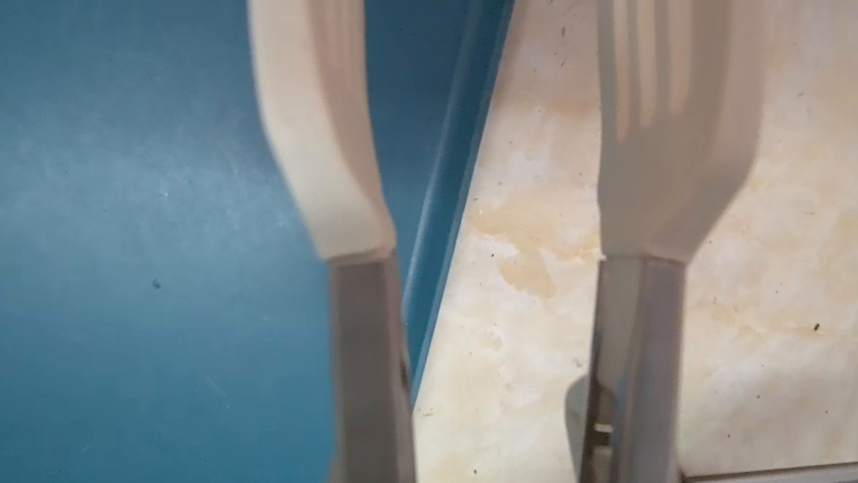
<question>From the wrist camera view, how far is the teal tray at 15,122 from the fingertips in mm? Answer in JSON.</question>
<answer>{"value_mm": 138}</answer>
